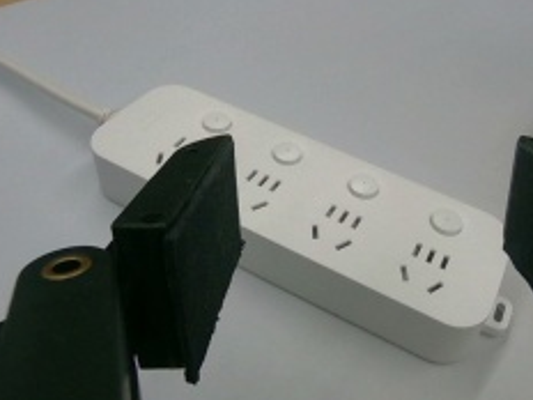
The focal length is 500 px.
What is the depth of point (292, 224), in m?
0.219
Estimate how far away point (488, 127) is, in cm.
33.5
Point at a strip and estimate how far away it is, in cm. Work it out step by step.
Pixel: (313, 212)
Edges: (98, 127), (512, 311)
Apparent span = √((512 - 98)² + (311 - 127)²) = 453 px
Actual span ≈ 21.7 cm
Distance from the camera = focal length × actual span / apparent span = 500 × 21.7 / 453 = 24.0 cm
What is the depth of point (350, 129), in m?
0.316
